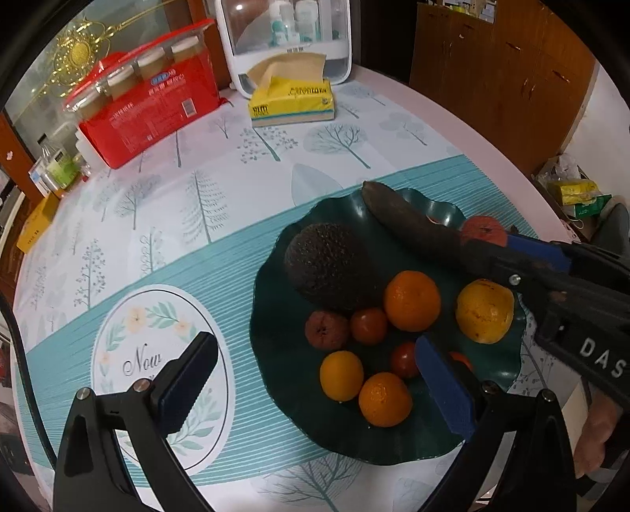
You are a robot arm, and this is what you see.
Relative to the round plate at [289, 363], which way is the orange at [412, 303] in the photo: right or left? -> right
Estimate the width of the avocado at [329, 265]: is it above 7cm? True or false? -> false
Does the yellow tissue pack at [291, 91] need to move down or up in the image so that it reaches the round plate at [289, 363]? -> down
Given that the orange at [412, 303] won't move, must the yellow tissue pack at [291, 91] go left or right to reach it? -> right
What displacement of the avocado at [329, 265], in camera-frame left/right, up/down and forward/back, would make it coincide with the orange at [412, 303]? -> right: 5.9cm, down: 2.6cm, forward: 0.1cm
